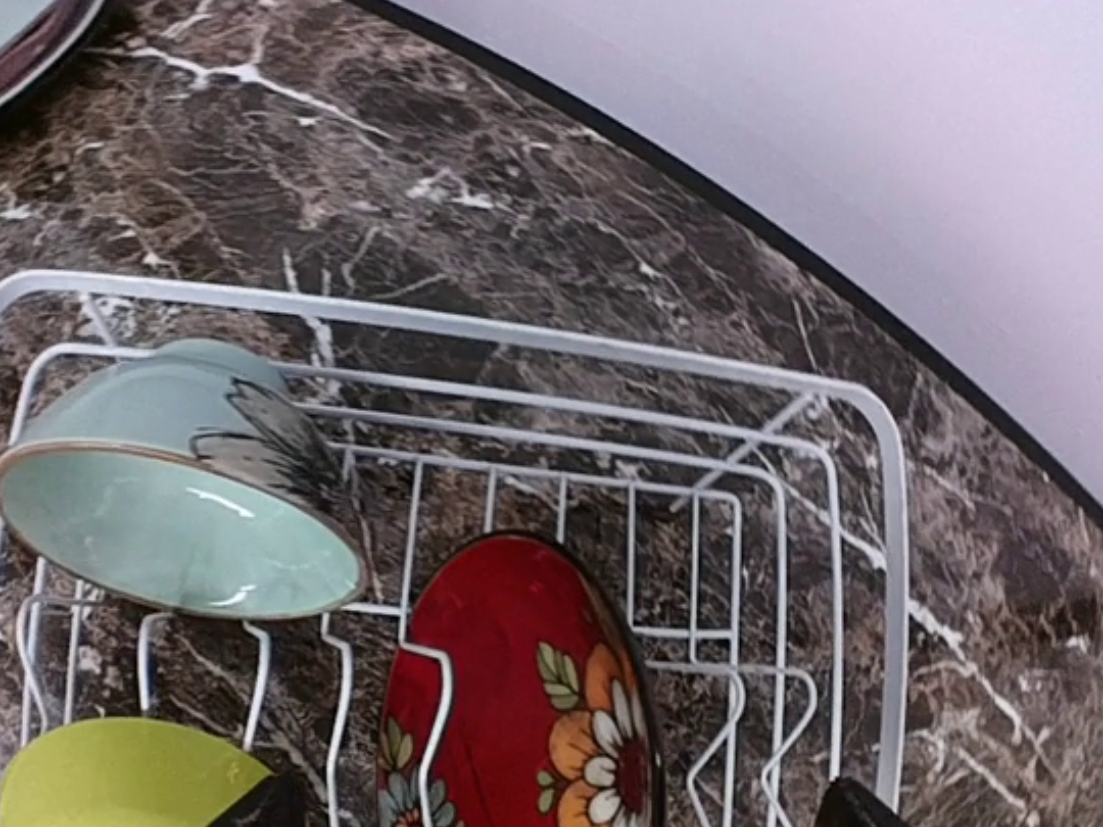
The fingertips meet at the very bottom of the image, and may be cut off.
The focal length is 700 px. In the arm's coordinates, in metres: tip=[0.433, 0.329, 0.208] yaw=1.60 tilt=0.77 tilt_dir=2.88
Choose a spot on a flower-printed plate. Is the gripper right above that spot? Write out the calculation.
Flower-printed plate: at (548, 770)
Going straight down, the gripper lands at: (459, 737)
Gap right in the image ≈ 0.022 m
Gap up in the image ≈ -0.007 m
Image right, in the arm's axes = (cos(yaw), sin(yaw)) = (cos(1.60), sin(1.60)) = (-0.029, 1.000)
Image up, in the arm's axes = (-sin(yaw), cos(yaw)) = (-1.000, -0.029)
Move = gap right · image right + gap up · image up = 0.022 · (-0.029, 1.000) + (-0.007) · (-1.000, -0.029) = (0.006, 0.022) m
Goal = tip + move = (0.433, 0.329) + (0.006, 0.022) = (0.439, 0.351) m
Length of the move = √(0.006² + 0.022²) = 0.023 m
Lined up (within 0.02 m)? 0.023 ≥ 0.02, so no
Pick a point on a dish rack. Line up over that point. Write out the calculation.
Dish rack: at (697, 491)
Going straight down, the gripper lands at: (459, 737)
Gap right in the image ≈ 0.107 m
Gap up in the image ≈ 0.098 m
Image right, in the arm's axes = (cos(yaw), sin(yaw)) = (cos(1.60), sin(1.60)) = (-0.029, 1.000)
Image up, in the arm's axes = (-sin(yaw), cos(yaw)) = (-1.000, -0.029)
Move = gap right · image right + gap up · image up = 0.107 · (-0.029, 1.000) + 0.098 · (-1.000, -0.029) = (-0.101, 0.104) m
Goal = tip + move = (0.433, 0.329) + (-0.101, 0.104) = (0.332, 0.433) m
Length of the move = √((-0.101)² + 0.104²) = 0.145 m
Lined up to begin with (within 0.02 m)? 0.145 ≥ 0.02, so no
